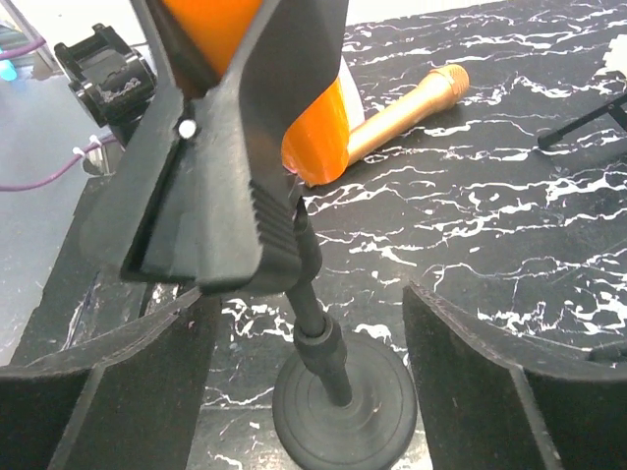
Q1. camera distance: the spot at <233, 113> less than the spot at <395, 128>?
1: No
2: Yes
A1. 2: Yes

Q2. How much distance separates the camera from the spot at <508, 191>?
1: 26.0 inches
2: 9.1 inches
3: 5.4 inches
4: 15.4 inches
A2. 4: 15.4 inches

Q3. What's the range from the camera to the spot at <499, 191>?
1: 33.9 inches
2: 15.4 inches
A3. 2: 15.4 inches

Q4. Range to the spot at <523, 199>?
1: 7.1 inches
2: 15.0 inches
A4. 2: 15.0 inches

Q5. What distance is the spot at <94, 93> from the camera at?
1: 15.7 inches
2: 8.9 inches
A5. 1: 15.7 inches

Q6. camera to the spot at <345, 88> distance pls
1: 16.2 inches
2: 10.7 inches
3: 24.5 inches
4: 7.1 inches
A6. 1: 16.2 inches

